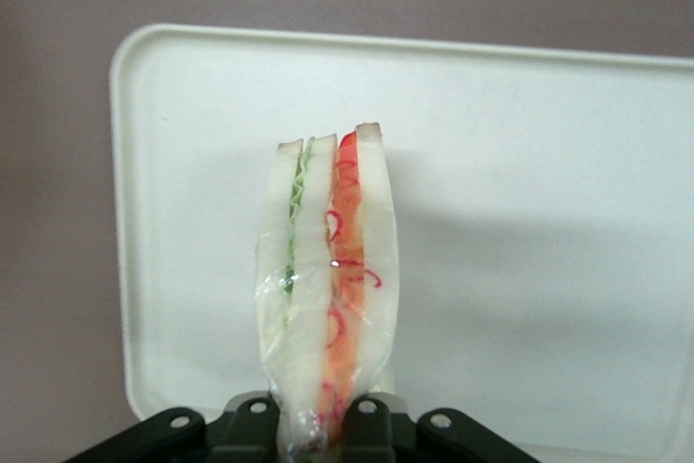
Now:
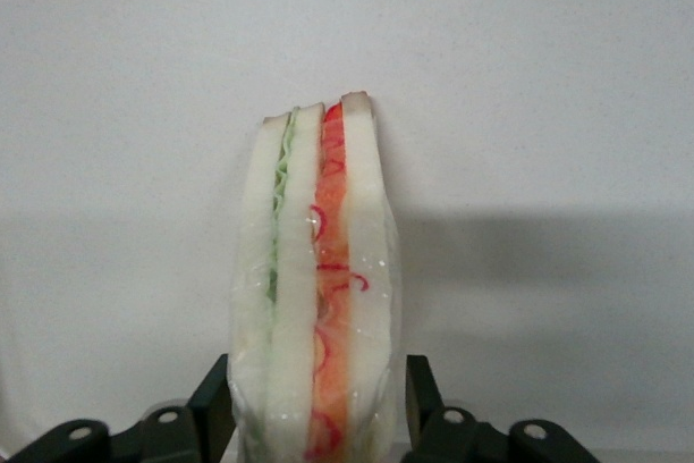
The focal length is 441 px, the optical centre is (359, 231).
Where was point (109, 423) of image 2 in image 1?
[223, 403]
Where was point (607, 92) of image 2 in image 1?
[619, 213]
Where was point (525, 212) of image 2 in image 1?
[553, 285]
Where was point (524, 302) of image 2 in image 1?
[544, 345]
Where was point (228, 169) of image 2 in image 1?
hidden
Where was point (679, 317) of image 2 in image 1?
[647, 366]
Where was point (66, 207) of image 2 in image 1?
[219, 243]
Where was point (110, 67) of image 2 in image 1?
[271, 149]
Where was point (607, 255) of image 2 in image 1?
[604, 320]
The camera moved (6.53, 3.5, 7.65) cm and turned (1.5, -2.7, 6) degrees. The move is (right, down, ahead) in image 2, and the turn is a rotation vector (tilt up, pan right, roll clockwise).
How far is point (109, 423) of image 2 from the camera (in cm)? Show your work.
Match in image 1: (223, 403)
Lens distortion: small
With the camera's turn undone = (223, 403) rotated by (-1.5, 2.7, -6) degrees = (263, 426)
Disparity in x = 263 - 109 = 154 px
Pixels from centre = 263 - 359 = -96 px
Depth = (focal length * move right - pixels from centre * move ahead) / disparity = (441 * 6.53 - (-96) * 7.65) / 154 = (2879.73 - (-734.4)) / 154 = 3614.13 / 154 = 23.5 cm
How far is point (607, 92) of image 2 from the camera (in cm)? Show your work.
Match in image 1: (619, 213)
Lens distortion: small
With the camera's turn undone = (619, 213) rotated by (-1.5, 2.7, -6) degrees = (645, 195)
Disparity in y = 195 - 92 = 103 px
Pixels from centre = 195 - 231 = -36 px
Depth = (focal length * move down - pixels from centre * move ahead) / disparity = (441 * 3.5 - (-36) * 7.65) / 103 = (1543.5 - (-275.4)) / 103 = 1818.9 / 103 = 17.7 cm
